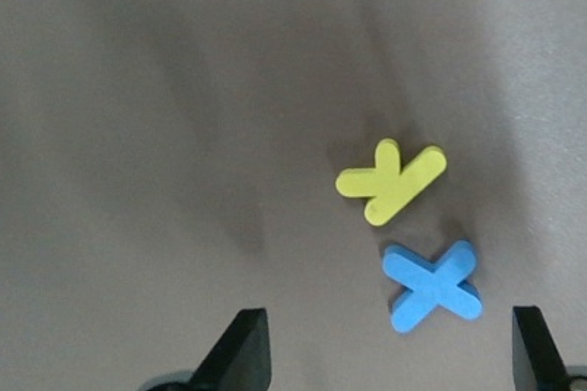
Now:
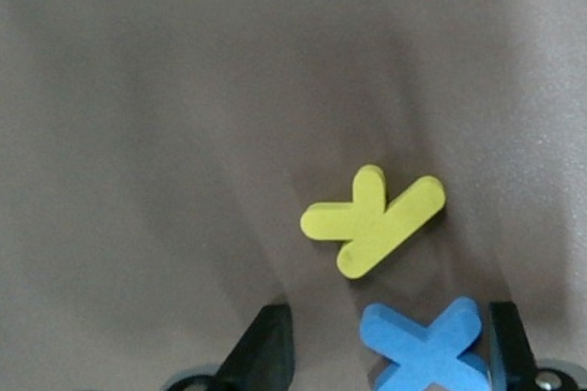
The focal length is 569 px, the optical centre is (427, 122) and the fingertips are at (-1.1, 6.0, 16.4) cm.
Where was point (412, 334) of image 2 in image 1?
[422, 267]
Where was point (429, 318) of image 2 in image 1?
[435, 256]
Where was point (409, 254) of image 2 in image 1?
[418, 206]
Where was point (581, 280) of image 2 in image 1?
[554, 223]
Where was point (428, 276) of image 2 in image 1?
[433, 222]
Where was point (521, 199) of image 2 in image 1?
[506, 162]
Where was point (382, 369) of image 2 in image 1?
[399, 295]
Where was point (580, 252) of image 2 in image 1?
[553, 202]
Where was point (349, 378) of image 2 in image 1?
[372, 300]
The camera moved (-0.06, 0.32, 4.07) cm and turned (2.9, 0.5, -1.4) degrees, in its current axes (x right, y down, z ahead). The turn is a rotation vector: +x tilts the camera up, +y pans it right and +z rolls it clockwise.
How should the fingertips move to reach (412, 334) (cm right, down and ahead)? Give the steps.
Same point in image 1: (422, 267)
Lens distortion: small
Corrected for the turn = (422, 267) rotated by (-2.9, -0.5, 1.4) degrees = (413, 298)
Parallax in y = 298 - 334 = -36 px
Pixels from centre = 298 - 122 = 176 px
Depth = (focal length * move down - pixels from centre * move ahead) / parallax = (569 * 0.32 - 176 * 4.07) / (-36) = (182.08 - 716.32) / (-36) = -534.24 / (-36) = 14.8 cm
Right of the camera = (x - centre x) * depth / focal length = (412 - 427) * 14.8 / 569 = -0.4 cm
Down from the camera = (y - centre y) * depth / focal length = (334 - 122) * 14.8 / 569 = 5.5 cm
Offset = (right, down, depth) - fingertips = (-0.4, 5.5, 14.8) - (-1.1, 6.0, 16.4) = (0.7, -0.5, -1.6) cm
Between the fingers? yes
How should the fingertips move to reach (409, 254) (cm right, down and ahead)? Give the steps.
Same point in image 1: (418, 206)
Lens distortion: small
Corrected for the turn = (418, 206) rotated by (-2.9, -0.5, 1.4) degrees = (411, 235)
Parallax in y = 235 - 254 = -19 px
Pixels from centre = 235 - 122 = 113 px
Depth = (focal length * move down - pixels from centre * move ahead) / parallax = (569 * 0.32 - 113 * 4.07) / (-19) = (182.08 - 459.91) / (-19) = -277.83 / (-19) = 14.6 cm
Right of the camera = (x - centre x) * depth / focal length = (409 - 427) * 14.6 / 569 = -0.5 cm
Down from the camera = (y - centre y) * depth / focal length = (254 - 122) * 14.6 / 569 = 3.4 cm
Offset = (right, down, depth) - fingertips = (-0.5, 3.4, 14.6) - (-1.1, 6.0, 16.4) = (0.6, -2.6, -1.8) cm
Between the fingers? no
